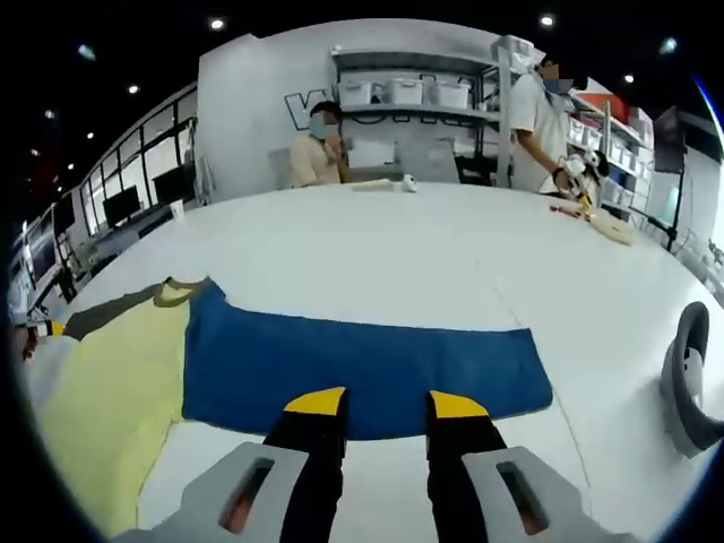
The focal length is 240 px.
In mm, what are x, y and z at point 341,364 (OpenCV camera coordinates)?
(-29, 66, 194)

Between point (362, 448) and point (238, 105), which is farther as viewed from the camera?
point (238, 105)

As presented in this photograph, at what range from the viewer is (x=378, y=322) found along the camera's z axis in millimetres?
238

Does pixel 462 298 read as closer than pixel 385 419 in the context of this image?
No

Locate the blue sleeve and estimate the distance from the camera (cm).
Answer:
(362, 362), 19.6 cm

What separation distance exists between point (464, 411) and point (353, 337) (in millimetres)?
148

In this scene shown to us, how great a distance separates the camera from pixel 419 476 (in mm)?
114

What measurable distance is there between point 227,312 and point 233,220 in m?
0.501

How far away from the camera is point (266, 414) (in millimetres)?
149

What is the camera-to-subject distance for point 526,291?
0.272 meters

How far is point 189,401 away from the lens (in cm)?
14.6

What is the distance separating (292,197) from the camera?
779 mm

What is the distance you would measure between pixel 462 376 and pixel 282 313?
194mm

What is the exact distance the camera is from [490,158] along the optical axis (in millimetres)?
2011

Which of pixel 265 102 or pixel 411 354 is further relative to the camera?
pixel 265 102

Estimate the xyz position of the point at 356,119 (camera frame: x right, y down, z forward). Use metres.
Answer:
(-0.203, -1.782, 2.127)

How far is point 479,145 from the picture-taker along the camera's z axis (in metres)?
2.171

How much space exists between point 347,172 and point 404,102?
2.820ft
